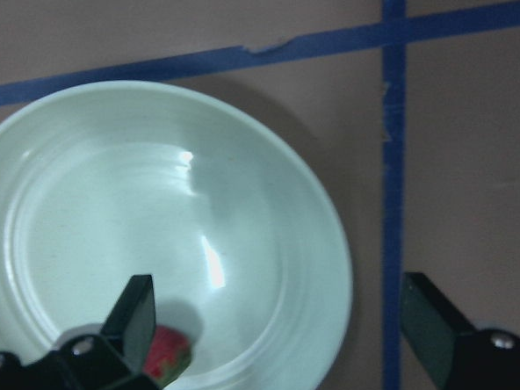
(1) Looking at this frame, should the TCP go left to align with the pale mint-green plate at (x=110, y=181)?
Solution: yes
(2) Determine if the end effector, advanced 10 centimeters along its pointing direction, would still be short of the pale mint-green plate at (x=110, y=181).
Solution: no
